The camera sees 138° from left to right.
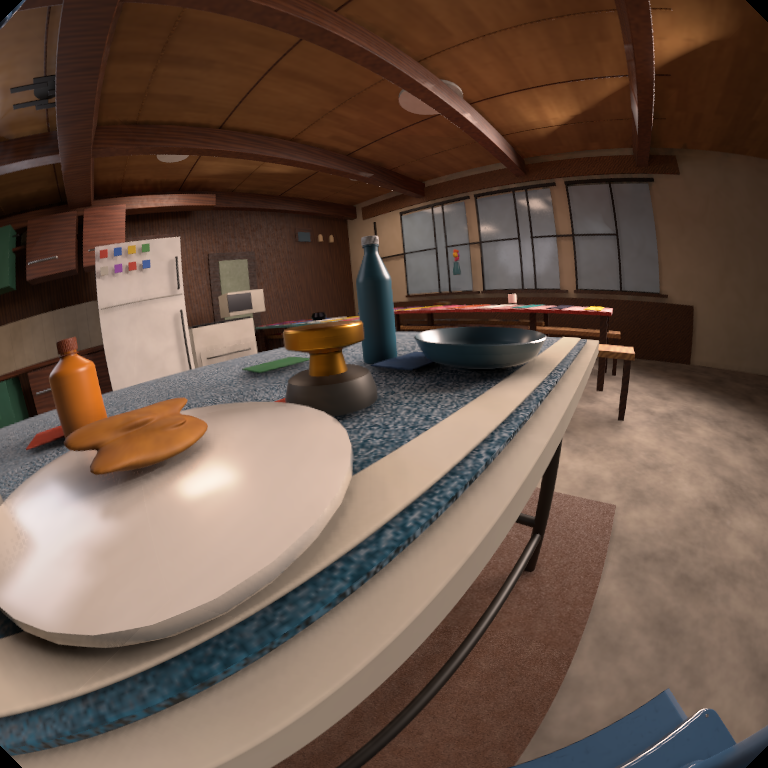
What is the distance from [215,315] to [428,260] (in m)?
3.96

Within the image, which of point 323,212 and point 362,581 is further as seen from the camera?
point 323,212

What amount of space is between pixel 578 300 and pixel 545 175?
2.05 meters

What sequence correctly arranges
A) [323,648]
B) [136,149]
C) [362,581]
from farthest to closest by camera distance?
[136,149] → [362,581] → [323,648]

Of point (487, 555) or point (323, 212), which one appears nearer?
point (487, 555)

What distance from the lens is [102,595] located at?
69 millimetres

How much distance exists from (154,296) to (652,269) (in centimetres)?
628.2

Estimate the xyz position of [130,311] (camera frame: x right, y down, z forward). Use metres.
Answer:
(-2.620, -0.749, 2.496)

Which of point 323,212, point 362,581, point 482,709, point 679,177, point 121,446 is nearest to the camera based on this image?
point 362,581

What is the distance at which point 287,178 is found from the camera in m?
4.40

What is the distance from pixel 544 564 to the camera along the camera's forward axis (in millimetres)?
894

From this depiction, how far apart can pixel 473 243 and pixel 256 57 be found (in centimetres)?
433.2

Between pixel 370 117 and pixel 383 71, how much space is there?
4.427 ft

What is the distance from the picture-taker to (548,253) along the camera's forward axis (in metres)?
4.17

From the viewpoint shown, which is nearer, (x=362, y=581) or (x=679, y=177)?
(x=362, y=581)

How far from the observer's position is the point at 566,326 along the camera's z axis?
4.30 metres

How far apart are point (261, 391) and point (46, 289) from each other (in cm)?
527.1

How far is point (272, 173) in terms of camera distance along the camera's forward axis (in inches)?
160.42

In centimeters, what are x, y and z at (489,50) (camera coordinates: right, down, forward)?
(92.0, -291.0, 155.3)

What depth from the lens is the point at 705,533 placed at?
72.4 centimetres

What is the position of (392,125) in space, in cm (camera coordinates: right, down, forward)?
(10.7, -324.5, 307.0)

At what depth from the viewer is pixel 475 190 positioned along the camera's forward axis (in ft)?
15.19

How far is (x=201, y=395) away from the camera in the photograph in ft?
1.57
